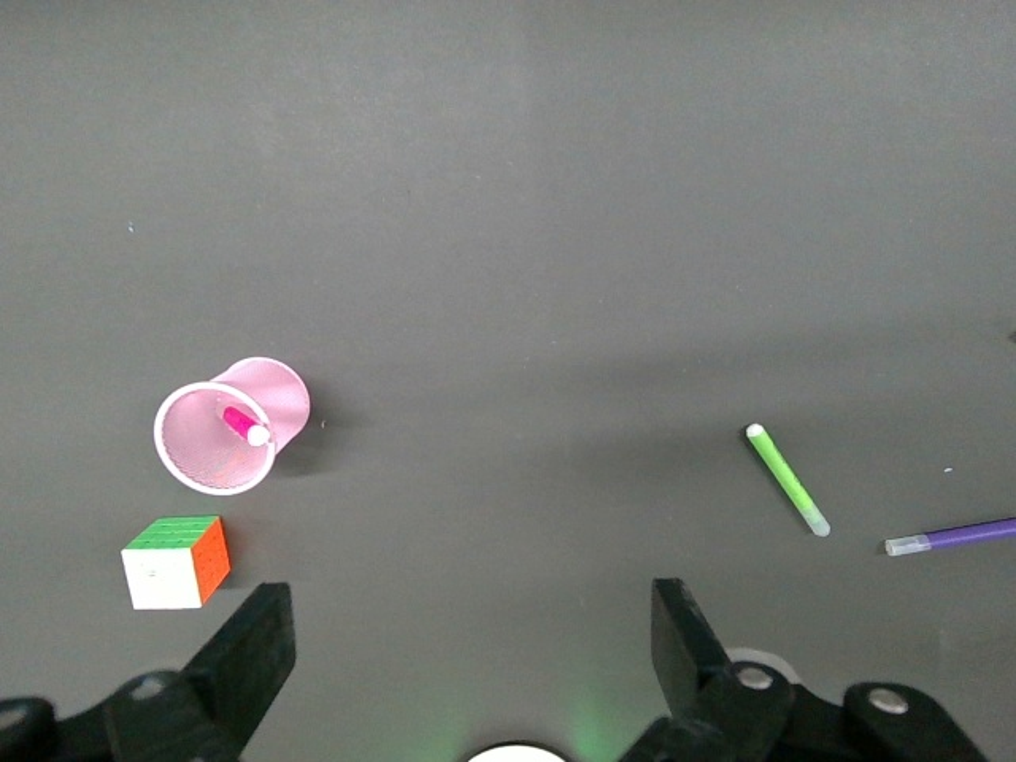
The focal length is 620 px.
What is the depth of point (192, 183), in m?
0.496
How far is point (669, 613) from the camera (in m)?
0.132
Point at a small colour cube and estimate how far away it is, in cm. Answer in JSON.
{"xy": [178, 559], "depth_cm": 52.2}
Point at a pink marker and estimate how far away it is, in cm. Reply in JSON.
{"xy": [256, 435], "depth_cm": 44.2}
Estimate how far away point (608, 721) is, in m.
0.640
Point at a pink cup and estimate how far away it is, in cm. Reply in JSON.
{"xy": [224, 427], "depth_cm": 52.6}
